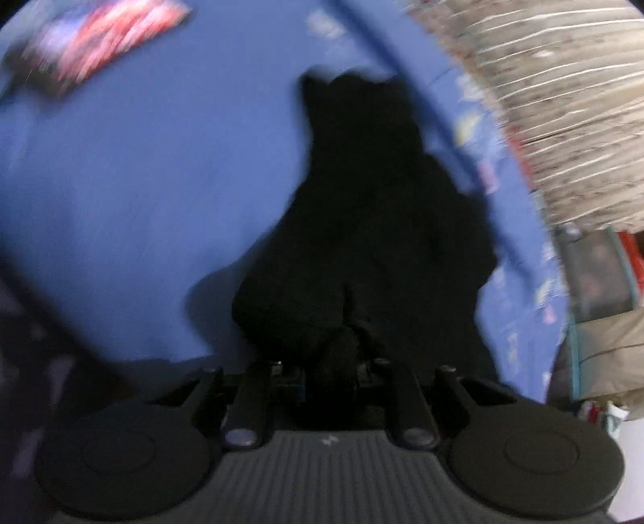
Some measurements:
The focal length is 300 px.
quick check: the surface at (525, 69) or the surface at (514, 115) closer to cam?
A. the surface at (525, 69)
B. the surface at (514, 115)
A

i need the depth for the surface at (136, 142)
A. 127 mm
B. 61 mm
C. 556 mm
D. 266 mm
A

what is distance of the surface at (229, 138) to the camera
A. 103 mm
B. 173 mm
B

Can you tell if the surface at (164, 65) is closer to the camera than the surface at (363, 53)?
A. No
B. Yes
B

